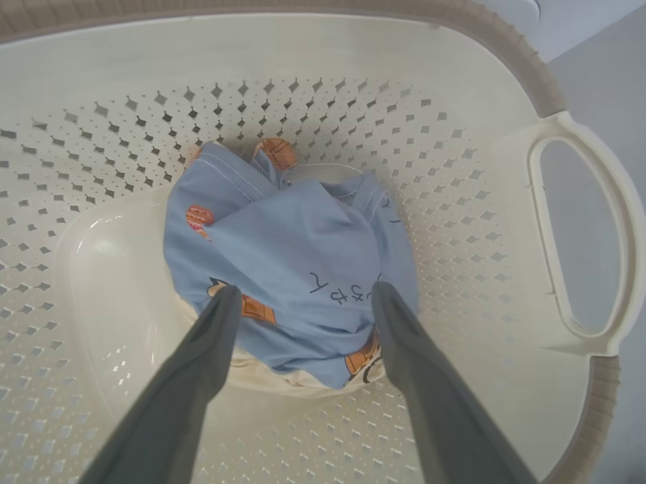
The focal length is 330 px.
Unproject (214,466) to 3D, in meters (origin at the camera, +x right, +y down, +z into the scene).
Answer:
(-0.069, 0.142, 0.208)

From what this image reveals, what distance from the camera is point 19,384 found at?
0.640 ft

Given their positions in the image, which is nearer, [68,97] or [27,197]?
[68,97]

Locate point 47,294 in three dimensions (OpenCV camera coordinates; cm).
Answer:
(-20.3, 3.9, 23.5)

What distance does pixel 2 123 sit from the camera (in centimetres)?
14.4

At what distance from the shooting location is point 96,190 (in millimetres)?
227

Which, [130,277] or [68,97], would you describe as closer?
[68,97]

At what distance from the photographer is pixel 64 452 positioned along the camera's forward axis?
0.199 metres

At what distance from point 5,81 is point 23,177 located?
0.074 metres

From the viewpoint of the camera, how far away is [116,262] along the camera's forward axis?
0.878 ft

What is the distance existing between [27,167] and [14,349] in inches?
4.56

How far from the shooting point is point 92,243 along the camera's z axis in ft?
0.855

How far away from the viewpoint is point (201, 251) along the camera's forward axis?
0.187 meters

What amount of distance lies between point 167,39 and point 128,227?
18.1 cm

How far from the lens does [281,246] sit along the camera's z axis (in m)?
0.177

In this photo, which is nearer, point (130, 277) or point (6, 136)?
point (6, 136)

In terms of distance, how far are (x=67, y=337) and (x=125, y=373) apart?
52 mm

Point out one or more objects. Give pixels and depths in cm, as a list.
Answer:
- clothes [290,248]: 17.8 cm
